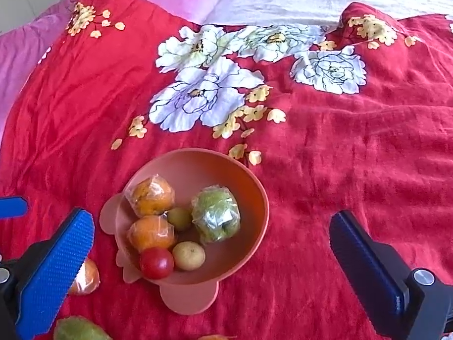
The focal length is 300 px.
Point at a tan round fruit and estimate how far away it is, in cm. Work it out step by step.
Pixel: (188, 254)
Opposite edges: (173, 259), (205, 252)
Span in the image = √((205 − 173)² + (259 − 252)²) = 33 px
Actual span ≈ 2.6 cm
Distance from the camera = focal length × actual span ÷ span in the image = 300 × 2.6 ÷ 33 = 23.6 cm
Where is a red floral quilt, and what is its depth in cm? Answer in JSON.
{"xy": [438, 128], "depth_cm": 24.0}
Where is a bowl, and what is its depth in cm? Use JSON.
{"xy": [188, 169], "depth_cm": 30.7}
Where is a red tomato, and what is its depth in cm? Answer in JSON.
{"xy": [158, 265], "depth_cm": 21.9}
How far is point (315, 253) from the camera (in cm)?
20.6
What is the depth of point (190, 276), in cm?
22.1
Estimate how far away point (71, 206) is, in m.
0.325
